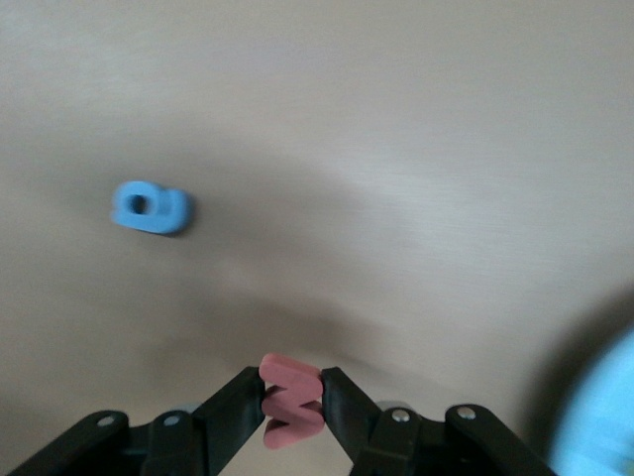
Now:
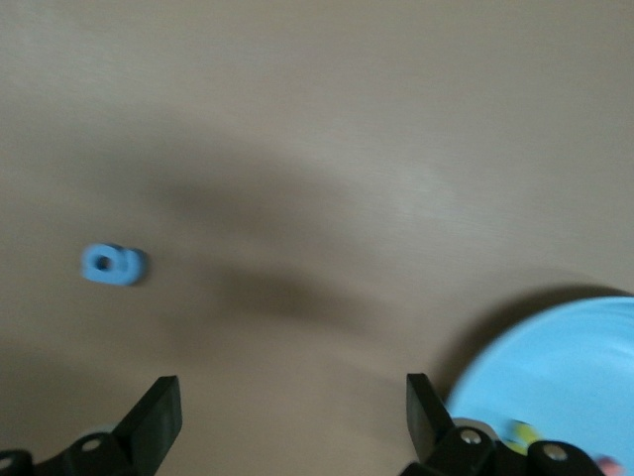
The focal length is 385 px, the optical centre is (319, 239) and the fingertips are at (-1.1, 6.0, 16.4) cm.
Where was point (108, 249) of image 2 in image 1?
[148, 188]
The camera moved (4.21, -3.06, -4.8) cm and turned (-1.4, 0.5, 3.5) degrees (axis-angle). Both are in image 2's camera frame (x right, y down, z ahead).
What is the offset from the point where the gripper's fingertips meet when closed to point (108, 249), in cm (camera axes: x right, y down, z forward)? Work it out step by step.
Match in image 1: (148, 188)
Lens distortion: small
Corrected for the turn = (148, 188) rotated by (1.4, -0.5, -3.5) degrees = (140, 189)
Shift in y = 189 - 249 = -60 px
Pixels from centre = 189 - 239 = -50 px
Depth = (focal length * move down - pixels from centre * move ahead) / shift = (385 * (-3.06) - (-50) * (-4.8)) / (-60) = (-1178.1 - 240) / (-60) = -1418.1 / (-60) = 23.6 cm
Right of the camera = (x - centre x) * depth / focal length = (108 - 319) * 23.6 / 385 = -12.9 cm
Down from the camera = (y - centre y) * depth / focal length = (249 - 239) * 23.6 / 385 = 0.6 cm
Offset = (right, down, depth) - fingertips = (-12.9, 0.6, 23.6) - (-1.1, 6.0, 16.4) = (-11.8, -5.4, 7.2) cm
Between the fingers? no
